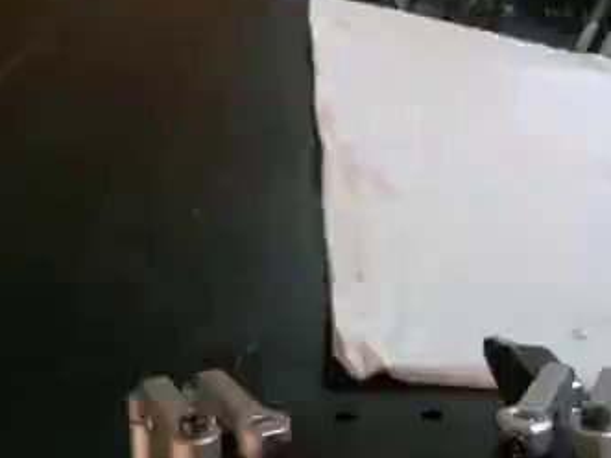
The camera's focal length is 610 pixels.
<question>In terms of distance to the camera, which is greater: the point at 371,23 or the point at 56,194?</question>
<answer>The point at 371,23</answer>
<question>Give me the depth of the point at 346,340. A rough figure will do.</question>
<answer>Approx. 251 millimeters</answer>
<question>Figure out whether the point at 274,130 or the point at 578,67 is nearer the camera.</question>
<answer>The point at 274,130</answer>
<question>Distance, the point at 113,167 to the point at 578,67? A rough figure will do.</question>
<answer>Approx. 411 millimeters</answer>
